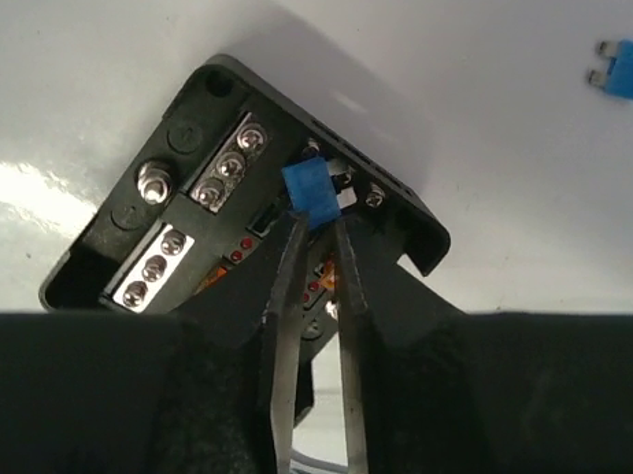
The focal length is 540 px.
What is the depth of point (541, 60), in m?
0.177
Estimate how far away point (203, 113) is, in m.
0.144
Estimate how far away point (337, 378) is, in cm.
20.3
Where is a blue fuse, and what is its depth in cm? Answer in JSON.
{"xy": [632, 59], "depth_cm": 17.7}
